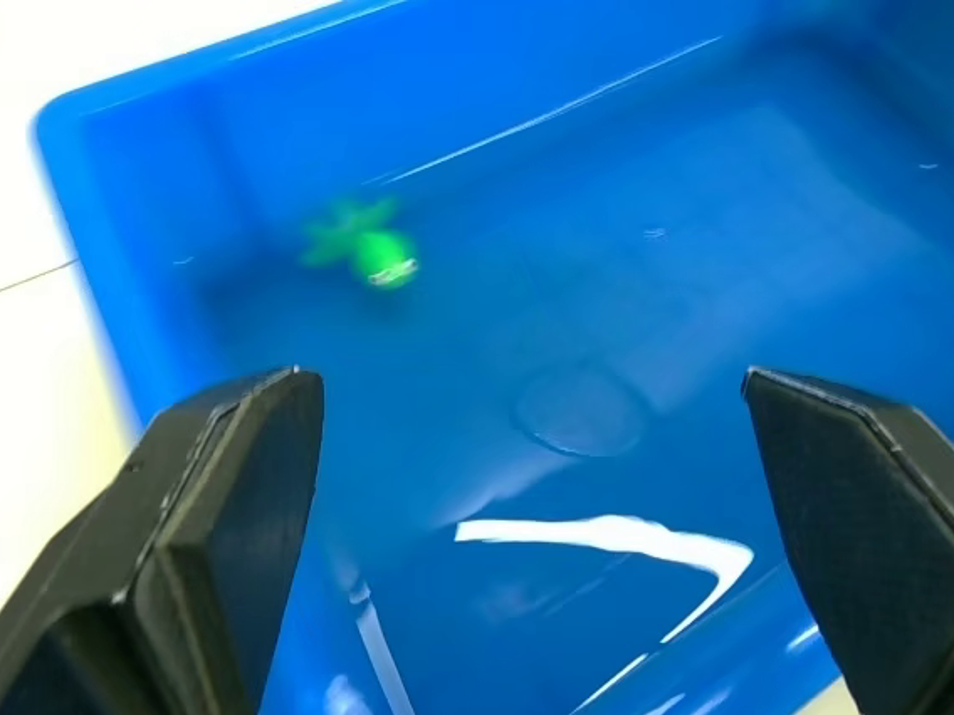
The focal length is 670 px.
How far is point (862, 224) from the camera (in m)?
0.22
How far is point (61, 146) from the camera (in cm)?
15.8
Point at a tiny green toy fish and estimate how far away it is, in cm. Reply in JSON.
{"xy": [361, 239], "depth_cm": 20.5}
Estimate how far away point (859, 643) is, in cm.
7.3
